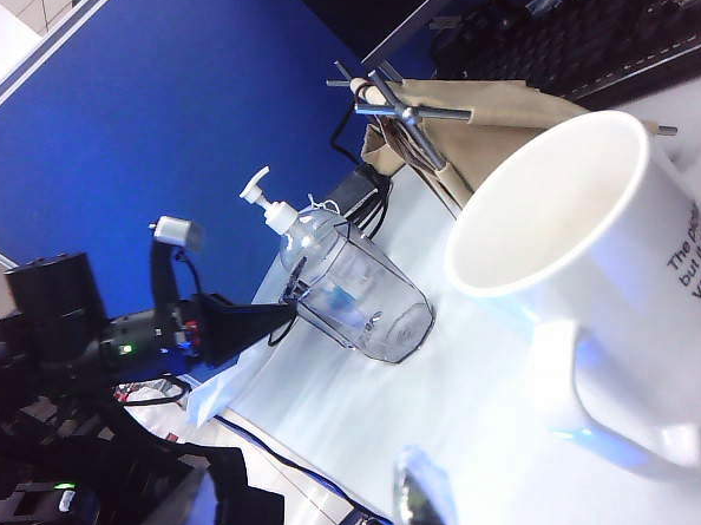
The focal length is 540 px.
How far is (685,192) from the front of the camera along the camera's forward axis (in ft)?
0.564

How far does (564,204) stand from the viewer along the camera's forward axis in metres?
0.228

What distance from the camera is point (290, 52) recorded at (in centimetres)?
75.6

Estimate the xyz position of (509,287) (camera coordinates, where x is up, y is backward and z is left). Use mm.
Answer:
(-8, -173, -51)

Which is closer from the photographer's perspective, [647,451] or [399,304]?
[647,451]

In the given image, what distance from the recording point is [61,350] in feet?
1.392

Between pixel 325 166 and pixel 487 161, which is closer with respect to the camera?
pixel 487 161

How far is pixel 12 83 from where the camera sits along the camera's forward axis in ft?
2.002

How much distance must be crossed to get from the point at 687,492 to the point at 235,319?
1.081 ft

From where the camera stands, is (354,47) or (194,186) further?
(194,186)

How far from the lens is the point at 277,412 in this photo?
0.556 m

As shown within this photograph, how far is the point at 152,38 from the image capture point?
2.170 ft

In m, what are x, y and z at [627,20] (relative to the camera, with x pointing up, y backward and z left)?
(0.187, -0.417, -0.214)

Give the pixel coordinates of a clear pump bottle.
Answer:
(293, 230)

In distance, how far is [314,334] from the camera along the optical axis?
61.4 centimetres

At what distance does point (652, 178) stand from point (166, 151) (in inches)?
24.96

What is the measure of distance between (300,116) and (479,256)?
613mm

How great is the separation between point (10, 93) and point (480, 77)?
1.729 feet
